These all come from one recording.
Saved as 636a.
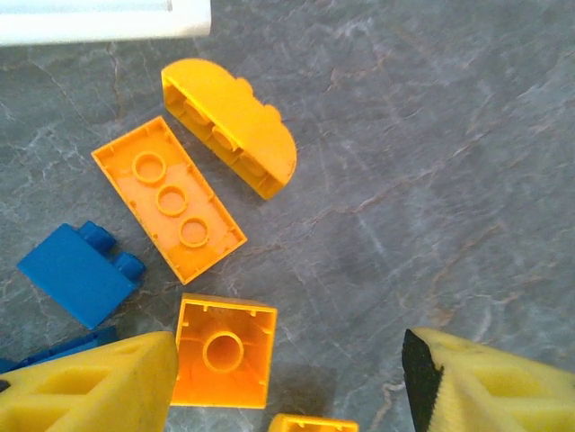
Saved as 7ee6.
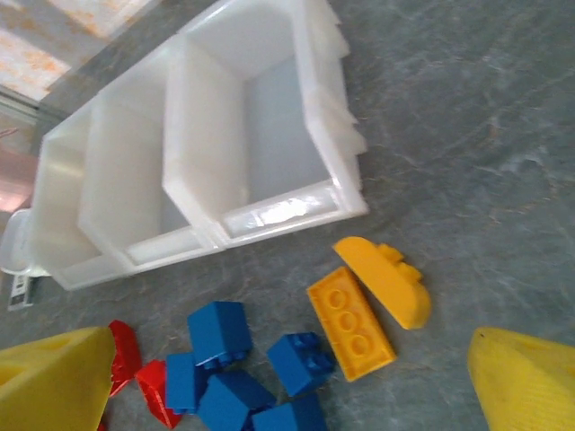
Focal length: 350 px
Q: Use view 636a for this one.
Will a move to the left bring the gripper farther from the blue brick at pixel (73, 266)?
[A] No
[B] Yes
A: A
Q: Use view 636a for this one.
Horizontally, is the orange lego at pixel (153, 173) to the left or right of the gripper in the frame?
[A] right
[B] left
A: B
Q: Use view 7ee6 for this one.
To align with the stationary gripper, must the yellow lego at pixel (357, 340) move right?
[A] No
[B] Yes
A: A
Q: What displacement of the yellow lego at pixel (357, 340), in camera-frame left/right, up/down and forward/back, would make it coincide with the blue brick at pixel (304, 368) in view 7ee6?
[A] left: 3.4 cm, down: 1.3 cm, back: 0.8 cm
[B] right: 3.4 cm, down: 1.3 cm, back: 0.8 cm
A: A
